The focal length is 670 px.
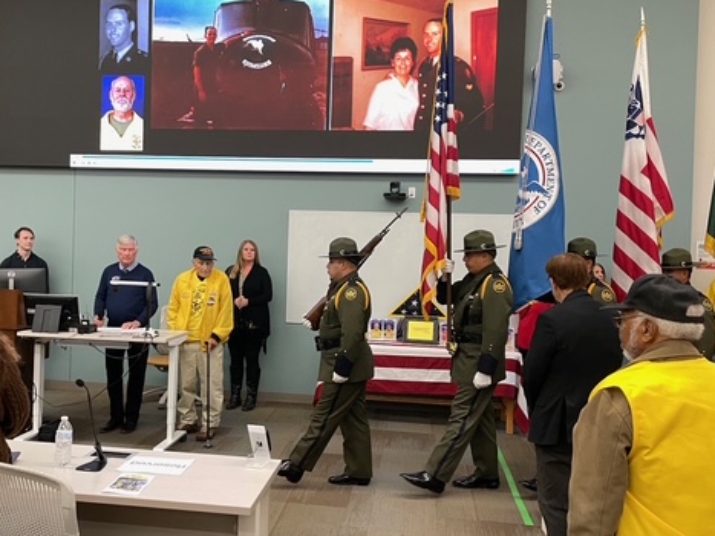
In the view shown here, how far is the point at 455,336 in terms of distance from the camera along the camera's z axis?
14.4 feet

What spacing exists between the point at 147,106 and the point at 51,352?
2896 millimetres

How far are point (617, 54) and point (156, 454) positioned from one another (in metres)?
6.02

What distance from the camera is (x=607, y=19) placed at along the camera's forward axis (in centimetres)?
677

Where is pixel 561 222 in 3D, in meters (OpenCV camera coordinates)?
(1.31, -0.29, 4.43)

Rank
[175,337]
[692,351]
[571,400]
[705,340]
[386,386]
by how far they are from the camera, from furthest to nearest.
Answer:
[386,386]
[175,337]
[705,340]
[571,400]
[692,351]

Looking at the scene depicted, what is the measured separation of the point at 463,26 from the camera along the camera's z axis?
675 cm

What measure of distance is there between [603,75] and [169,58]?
4.41m

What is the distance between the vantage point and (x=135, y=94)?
6.95 metres

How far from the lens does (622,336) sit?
1.88m

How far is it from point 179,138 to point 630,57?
180 inches

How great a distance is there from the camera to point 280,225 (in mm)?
6993

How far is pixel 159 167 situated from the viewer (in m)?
7.00

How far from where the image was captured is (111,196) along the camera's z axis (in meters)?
7.10

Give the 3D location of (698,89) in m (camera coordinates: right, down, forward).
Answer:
(3.32, -1.74, 6.82)

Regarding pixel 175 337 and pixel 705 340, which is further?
pixel 175 337

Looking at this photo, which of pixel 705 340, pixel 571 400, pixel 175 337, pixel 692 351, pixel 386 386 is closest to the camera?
pixel 692 351

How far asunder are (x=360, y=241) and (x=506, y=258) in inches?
57.5

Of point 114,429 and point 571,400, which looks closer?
point 571,400

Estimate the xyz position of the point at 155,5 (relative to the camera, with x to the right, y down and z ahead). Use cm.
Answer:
(-213, -278, 692)

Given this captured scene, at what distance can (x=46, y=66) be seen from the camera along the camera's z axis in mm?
7038

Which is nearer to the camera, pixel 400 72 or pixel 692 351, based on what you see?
pixel 692 351

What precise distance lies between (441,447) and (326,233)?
3215 mm
